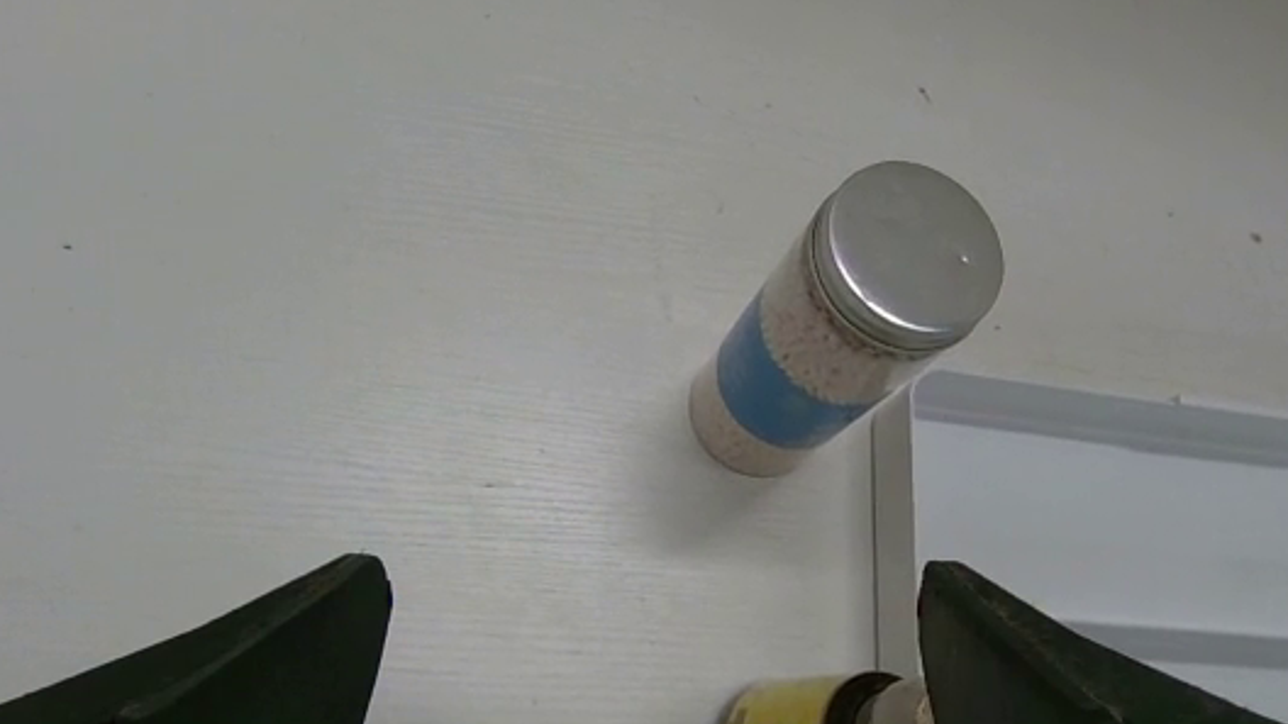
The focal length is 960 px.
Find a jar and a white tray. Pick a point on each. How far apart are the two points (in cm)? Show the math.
Jar: at (891, 274), depth ≈ 27.7 cm
White tray: at (1255, 554), depth ≈ 45.7 cm
Difference across the image ≈ 23.6 cm
Depth difference = 45.7 - 27.7 = 18.0 cm
Total distance = √(difference across the image² + depth difference²) = √(23.6² + 18.0²) = 29.7 cm
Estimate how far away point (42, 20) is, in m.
0.388
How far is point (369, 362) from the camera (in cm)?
38.2
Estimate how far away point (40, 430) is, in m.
0.345
